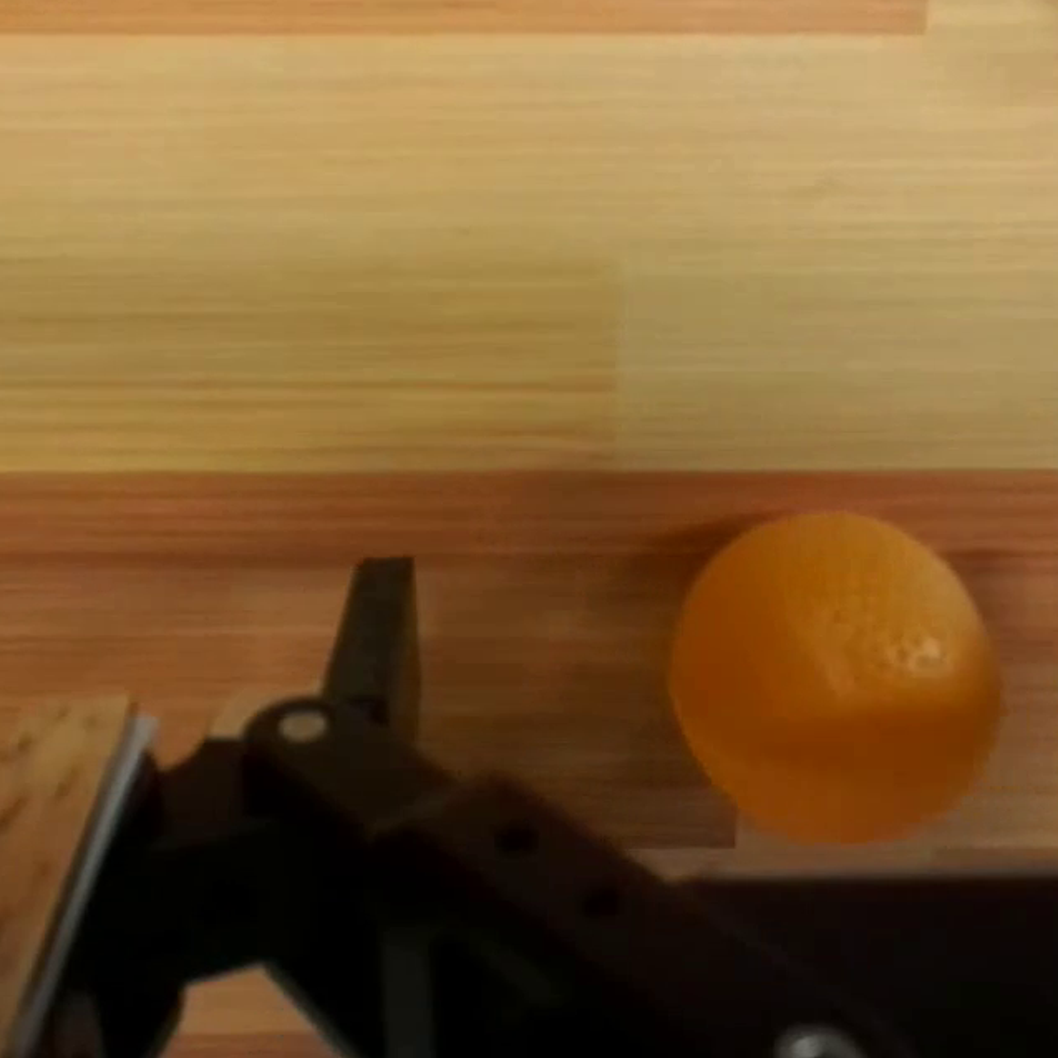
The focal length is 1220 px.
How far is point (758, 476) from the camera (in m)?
0.180
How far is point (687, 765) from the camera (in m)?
0.191
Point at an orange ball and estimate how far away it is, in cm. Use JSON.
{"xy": [833, 669], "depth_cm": 15.3}
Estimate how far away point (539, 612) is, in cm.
18.5
